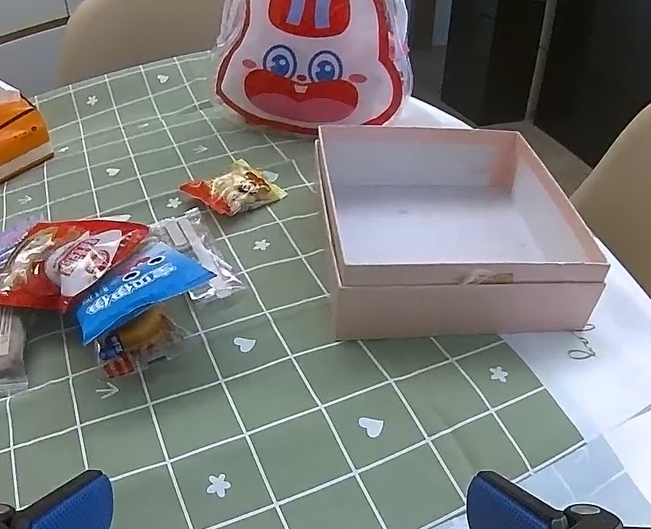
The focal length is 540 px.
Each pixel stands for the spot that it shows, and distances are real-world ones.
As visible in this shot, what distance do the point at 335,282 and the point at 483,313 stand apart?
0.353ft

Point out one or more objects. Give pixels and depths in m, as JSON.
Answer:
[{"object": "blue bag", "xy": [135, 291], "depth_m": 0.335}, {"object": "red bag", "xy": [69, 265], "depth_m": 0.362}, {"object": "rabbit-face bag", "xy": [311, 60], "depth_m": 0.549}]

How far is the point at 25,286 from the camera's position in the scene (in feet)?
1.203

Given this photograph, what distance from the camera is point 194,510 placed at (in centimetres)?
28.1

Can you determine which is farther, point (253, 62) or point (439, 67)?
point (439, 67)

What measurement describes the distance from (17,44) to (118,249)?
1.173 meters

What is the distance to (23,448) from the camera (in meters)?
0.301

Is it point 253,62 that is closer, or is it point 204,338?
point 204,338

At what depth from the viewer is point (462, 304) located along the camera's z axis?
36.9cm

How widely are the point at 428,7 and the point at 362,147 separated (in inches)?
117.79

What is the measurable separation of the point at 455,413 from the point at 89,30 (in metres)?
0.954

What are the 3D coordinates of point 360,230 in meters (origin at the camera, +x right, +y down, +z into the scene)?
(0.031, -0.030, 0.478)

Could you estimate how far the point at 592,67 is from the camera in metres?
2.064

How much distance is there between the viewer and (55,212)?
1.653ft

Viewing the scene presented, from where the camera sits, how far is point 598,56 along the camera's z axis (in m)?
2.012

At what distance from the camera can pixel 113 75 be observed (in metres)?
0.686

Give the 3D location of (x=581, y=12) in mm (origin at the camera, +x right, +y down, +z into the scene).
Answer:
(1101, -1121, 1999)

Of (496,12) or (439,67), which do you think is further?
(439,67)
